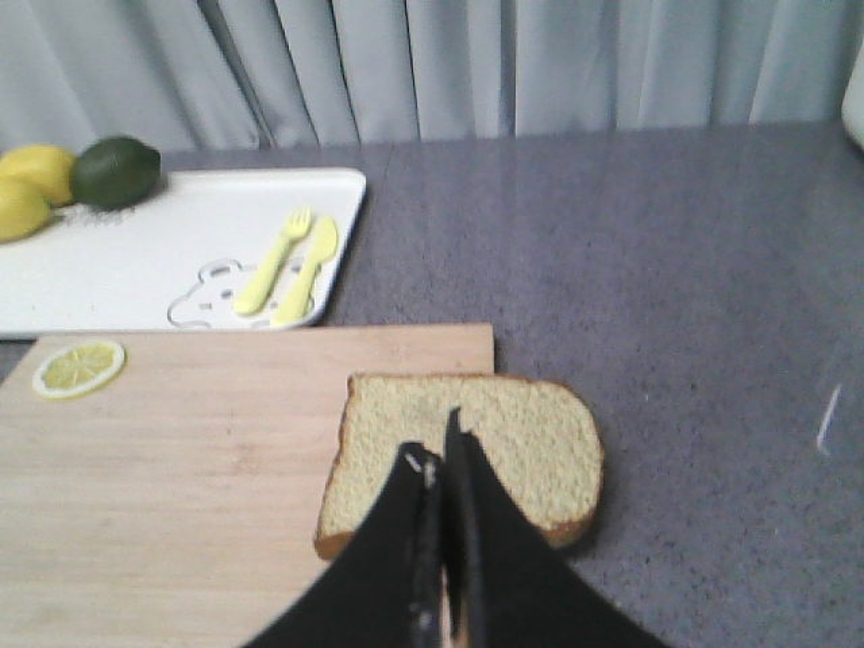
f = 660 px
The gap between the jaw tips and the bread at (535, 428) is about 249 mm.
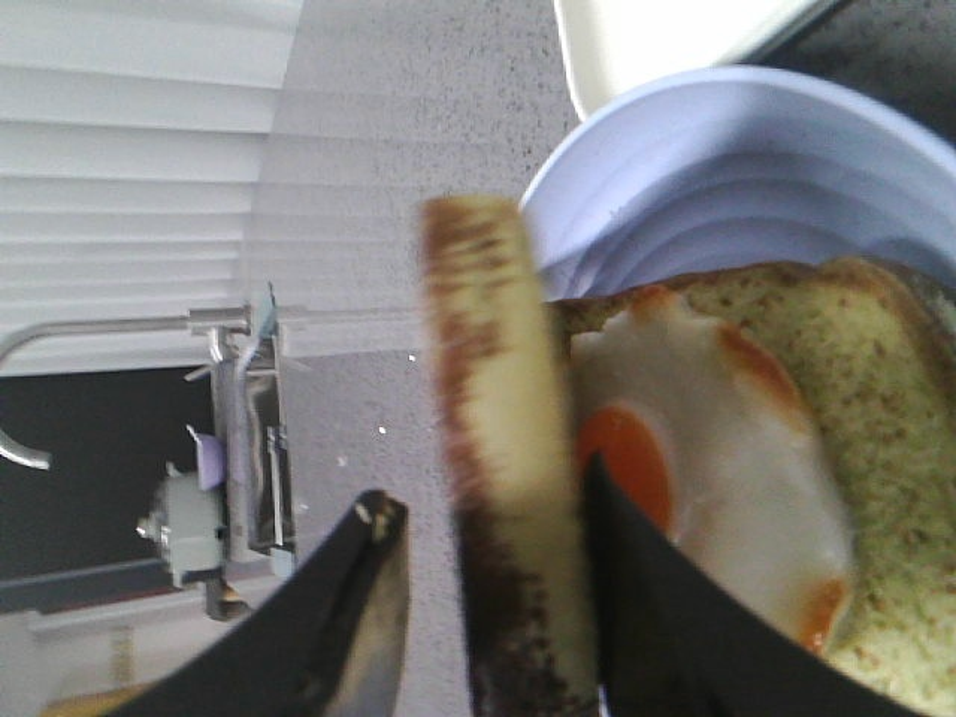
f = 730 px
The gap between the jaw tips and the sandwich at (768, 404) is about 60 mm.
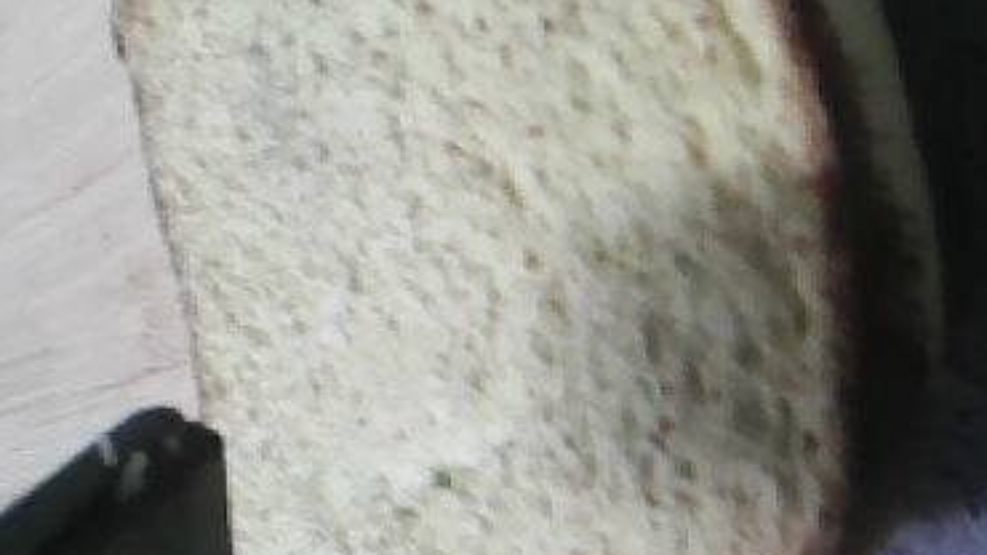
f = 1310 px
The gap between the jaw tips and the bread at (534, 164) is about 49 mm.
